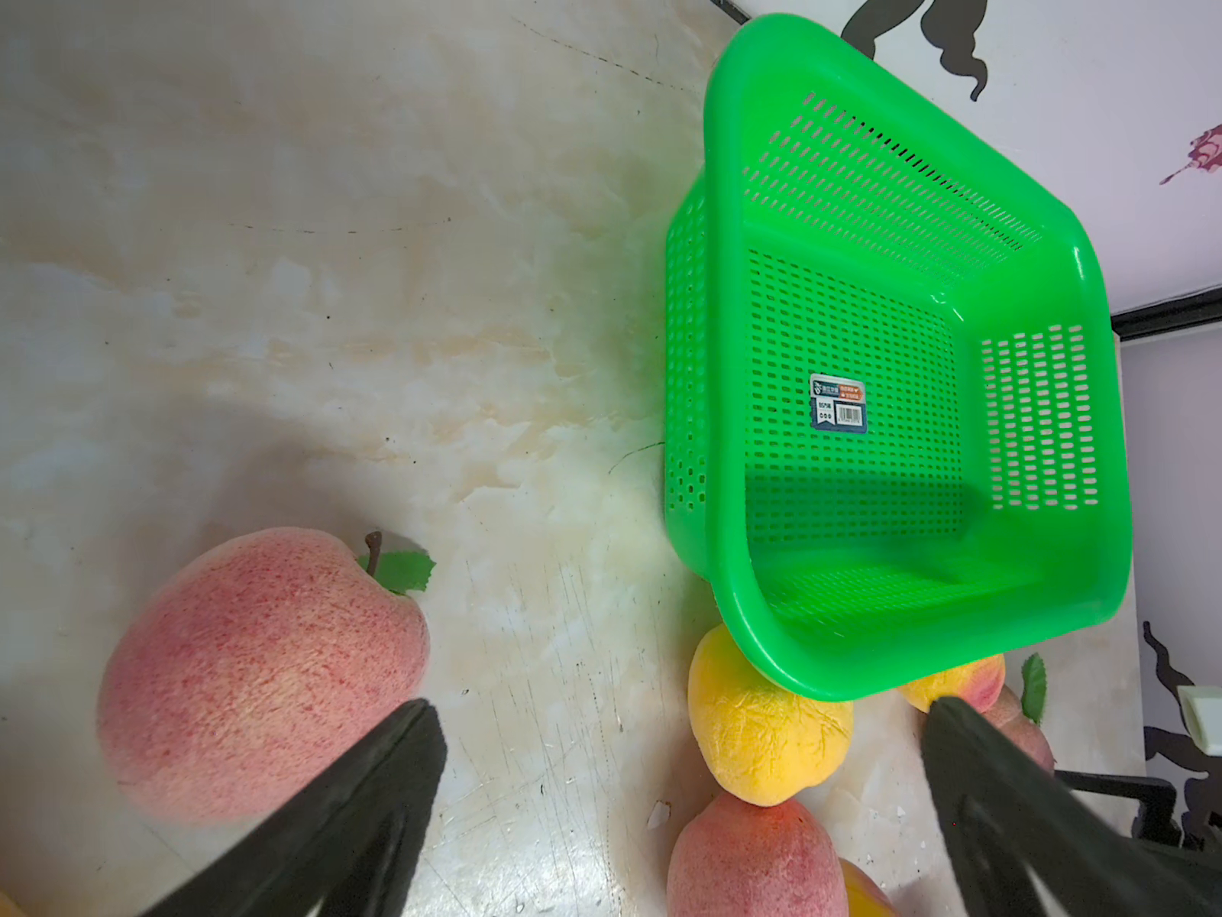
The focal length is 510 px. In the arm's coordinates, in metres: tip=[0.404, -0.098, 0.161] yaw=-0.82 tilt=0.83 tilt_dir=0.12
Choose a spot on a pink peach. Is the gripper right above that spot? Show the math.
Pink peach: at (263, 675)
Where the gripper would land: (486, 622)
Error right in the image ≈ -0.068 m
Error up in the image ≈ 0.002 m
Image right, in the arm's axes = (cos(yaw), sin(yaw)) = (cos(-0.82), sin(-0.82)) = (0.682, -0.731)
Image up, in the arm's axes = (-sin(yaw), cos(yaw)) = (0.731, 0.682)
Move = error right × image right + error up × image up = -0.068 × (0.682, -0.731) + 0.002 × (0.731, 0.682) = (-0.045, 0.051) m
Target = tip + move = (0.404, -0.098) + (-0.045, 0.051) = (0.359, -0.047) m
Length of the move = √((-0.045)² + 0.051²) = 0.068 m
Lined up (within 0.02 m)? 0.068 ≥ 0.02, so no
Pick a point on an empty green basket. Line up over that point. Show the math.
Empty green basket: at (874, 319)
Where the gripper would land: (486, 622)
Error right in the image ≈ 0.258 m
Error up in the image ≈ 0.179 m
Image right, in the arm's axes = (cos(yaw), sin(yaw)) = (cos(-0.82), sin(-0.82)) = (0.682, -0.731)
Image up, in the arm's axes = (-sin(yaw), cos(yaw)) = (0.731, 0.682)
Move = error right × image right + error up × image up = 0.258 × (0.682, -0.731) + 0.179 × (0.731, 0.682) = (0.307, -0.067) m
Target = tip + move = (0.404, -0.098) + (0.307, -0.067) = (0.711, -0.165) m
Length of the move = √(0.307² + (-0.067)²) = 0.314 m
Lined up to begin with (within 0.02 m)? 0.314 ≥ 0.02, so no
